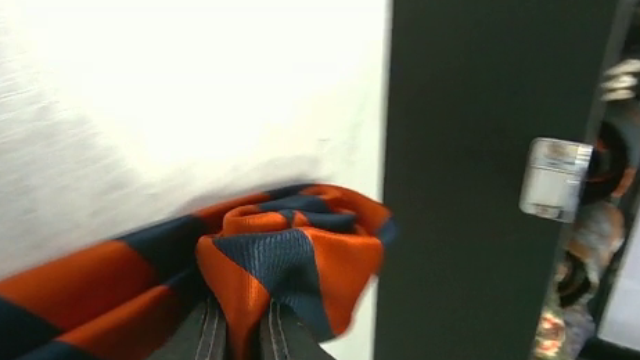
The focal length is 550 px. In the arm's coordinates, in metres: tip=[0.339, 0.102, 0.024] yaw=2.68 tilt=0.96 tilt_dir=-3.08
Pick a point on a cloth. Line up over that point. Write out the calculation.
Cloth: at (56, 330)
Where the gripper would land: (190, 286)
Error right in the image ~ -0.046 m
Error up in the image ~ 0.012 m (as if seen from straight overhead; perspective puts the point's pixel below the landing spot)
Image right, in the arm's axes = (cos(yaw), sin(yaw)) = (cos(2.68), sin(2.68)) = (-0.895, 0.445)
Image up, in the arm's axes = (-sin(yaw), cos(yaw)) = (-0.445, -0.895)
Move = error right * image right + error up * image up = -0.046 * (-0.895, 0.445) + 0.012 * (-0.445, -0.895) = (0.036, -0.031) m
New position = tip + move = (0.339, 0.102) + (0.036, -0.031) = (0.375, 0.071) m
Distance to move = sqrt(0.036**2 + (-0.031)**2) = 0.048 m
Lined up before moving (within 0.02 m)? 0.048 >= 0.02, so no
